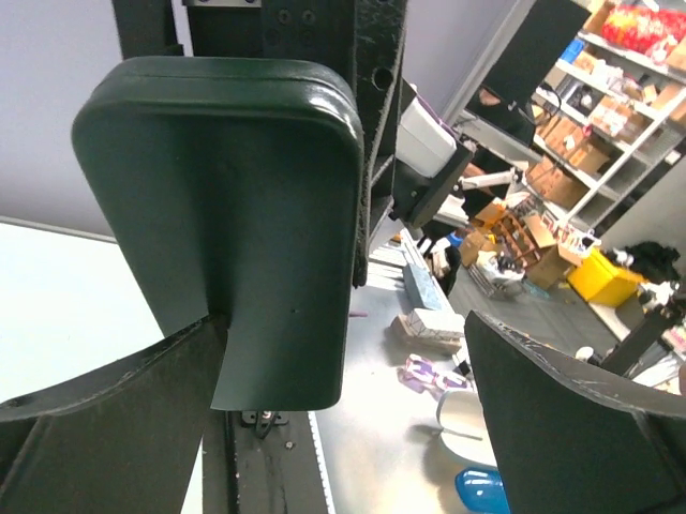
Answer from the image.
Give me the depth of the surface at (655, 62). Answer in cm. Looks like 355.7 centimeters.
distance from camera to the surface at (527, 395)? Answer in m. It's about 0.097 meters away.
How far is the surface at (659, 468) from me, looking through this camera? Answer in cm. Its depth is about 5.8 centimeters.
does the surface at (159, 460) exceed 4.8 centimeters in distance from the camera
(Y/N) Y
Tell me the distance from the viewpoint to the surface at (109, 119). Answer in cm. It's about 9.5 centimeters away.
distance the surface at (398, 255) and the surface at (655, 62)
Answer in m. About 3.846 meters, straight-line.
